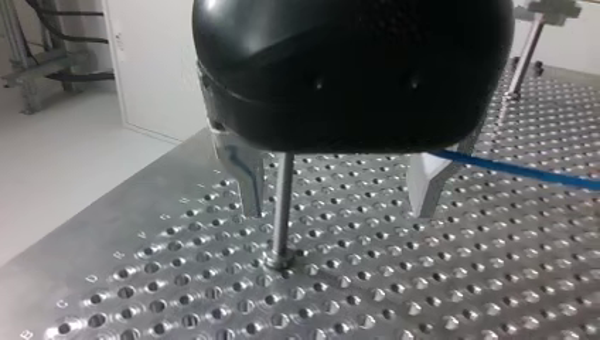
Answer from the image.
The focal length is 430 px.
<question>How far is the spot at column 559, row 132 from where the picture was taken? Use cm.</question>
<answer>Around 43.4 centimetres</answer>
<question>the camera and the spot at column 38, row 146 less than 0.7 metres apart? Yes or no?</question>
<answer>No</answer>
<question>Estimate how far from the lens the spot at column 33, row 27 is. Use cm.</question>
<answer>Around 174.4 centimetres</answer>
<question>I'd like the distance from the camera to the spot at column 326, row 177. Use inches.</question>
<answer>Around 13.1 inches</answer>
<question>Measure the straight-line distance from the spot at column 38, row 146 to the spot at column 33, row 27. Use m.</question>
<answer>Around 0.553 metres</answer>
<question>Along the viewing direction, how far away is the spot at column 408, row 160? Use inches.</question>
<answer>Around 14.3 inches</answer>
